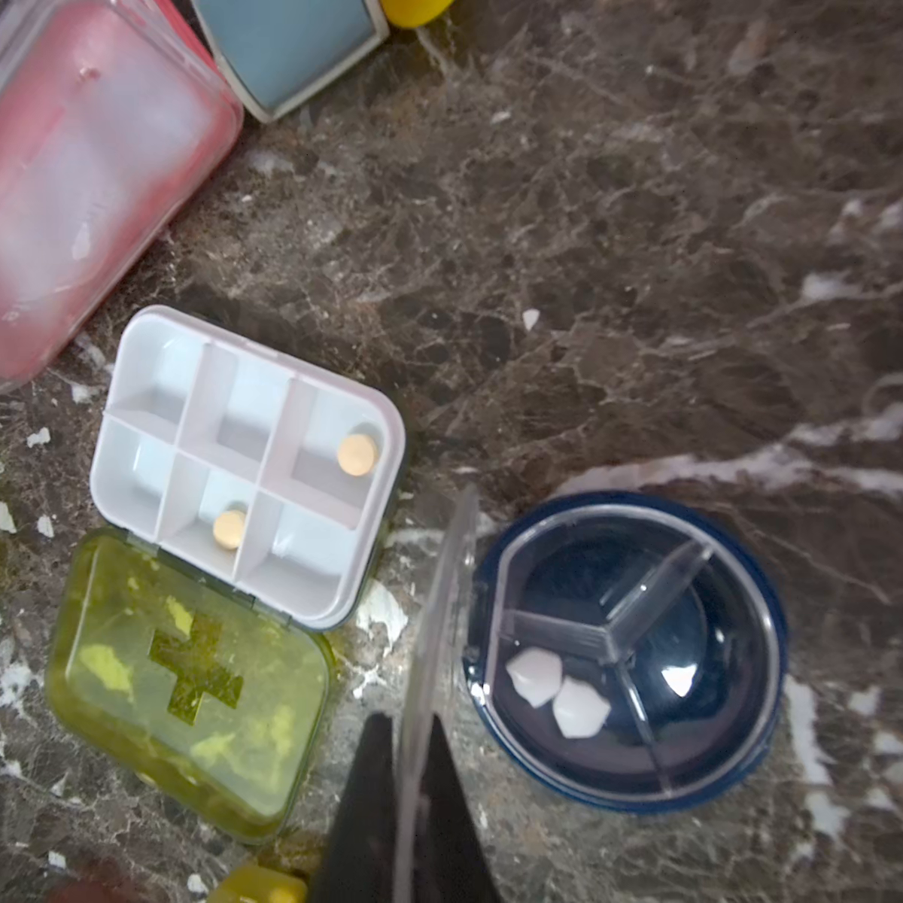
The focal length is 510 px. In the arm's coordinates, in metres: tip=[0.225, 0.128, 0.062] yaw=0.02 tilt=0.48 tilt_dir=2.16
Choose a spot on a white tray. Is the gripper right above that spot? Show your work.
White tray: pixel (229, 421)
Going straight down, the gripper lands at: (448, 631)
Gap right in the picture ≈ -0.064 m
Gap up in the picture ≈ 0.055 m
Picture right, in the arm's axes = (cos(yaw), sin(yaw)) = (cos(0.02), sin(0.02)) = (1.000, 0.020)
Picture up, in the arm's axes = (-sin(yaw), cos(yaw)) = (-0.020, 1.000)
Move = gap right × picture right + gap up × picture up = -0.064 × (1.000, 0.020) + 0.055 × (-0.020, 1.000) = (-0.065, 0.054) m
New position = tip + move = (0.225, 0.128) + (-0.065, 0.054) = (0.160, 0.182) m
Length of the move = √((-0.065)² + 0.054²) = 0.085 m
Lined up (within 0.02 m)? 0.085 ≥ 0.02, so no
